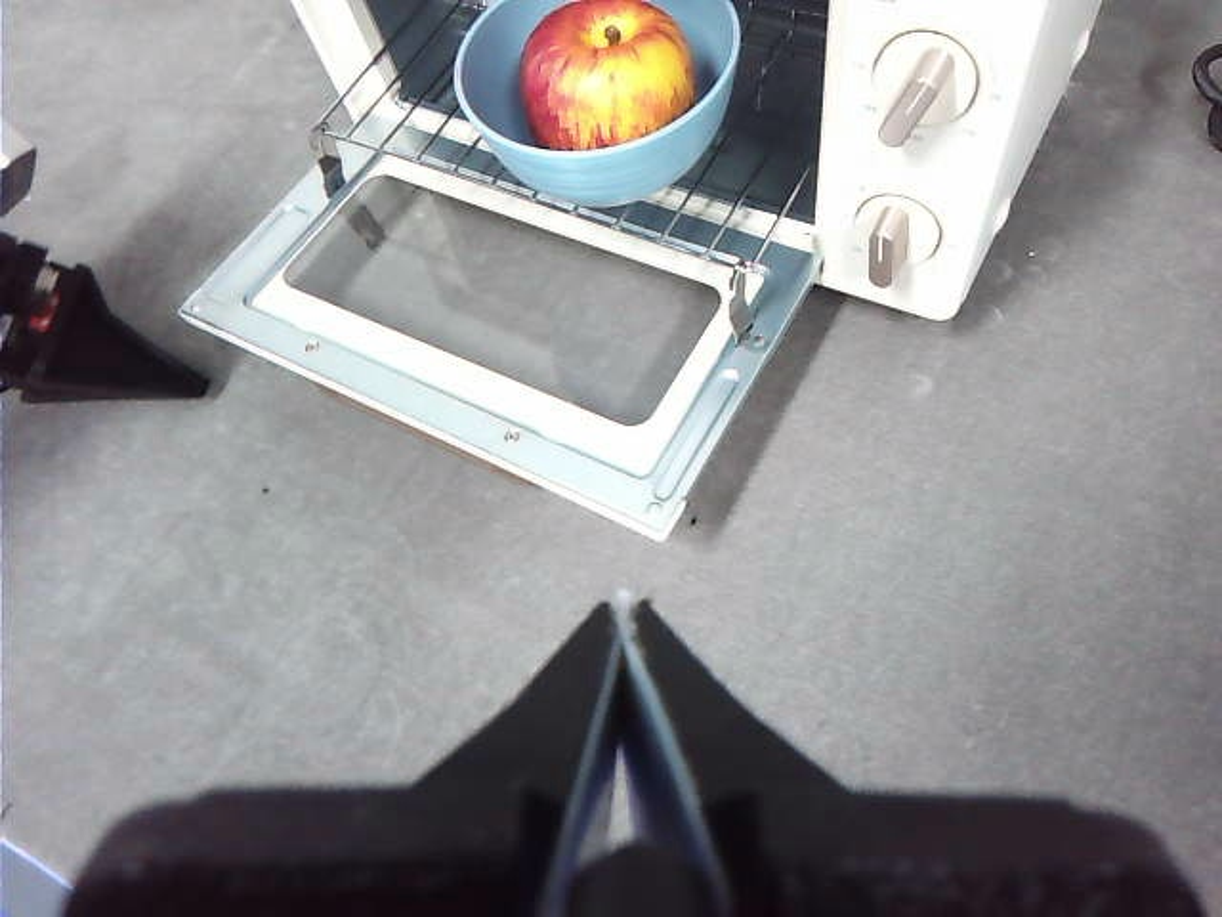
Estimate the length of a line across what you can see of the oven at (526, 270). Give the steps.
True size ≈ 37.7 cm
Edge pixels: (216, 270), (976, 270)
Size in the image = 976 − 216 = 760 px
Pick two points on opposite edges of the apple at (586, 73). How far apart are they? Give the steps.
True size ≈ 6.9 cm
Edge pixels: (522, 88), (690, 51)
Size in the image = √((690 − 522)² + (88 − 51)²) = 172 px
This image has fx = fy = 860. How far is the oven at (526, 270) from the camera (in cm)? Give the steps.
Distance = focal length × true size ÷ size in the image = 860 × 37.7 ÷ 760 = 42.7 cm
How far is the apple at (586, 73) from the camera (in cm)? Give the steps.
Distance = focal length × true size ÷ size in the image = 860 × 6.9 ÷ 172 = 34.5 cm
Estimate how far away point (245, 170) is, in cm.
56.2
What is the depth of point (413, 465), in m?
0.438
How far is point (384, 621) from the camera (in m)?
0.399
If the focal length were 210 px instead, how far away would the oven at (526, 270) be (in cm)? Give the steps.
Distance = focal length × true size ÷ size in the image = 210 × 37.7 ÷ 760 = 10.4 cm
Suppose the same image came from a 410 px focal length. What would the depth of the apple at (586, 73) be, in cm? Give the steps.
Distance = focal length × true size ÷ size in the image = 410 × 6.9 ÷ 172 = 16.4 cm
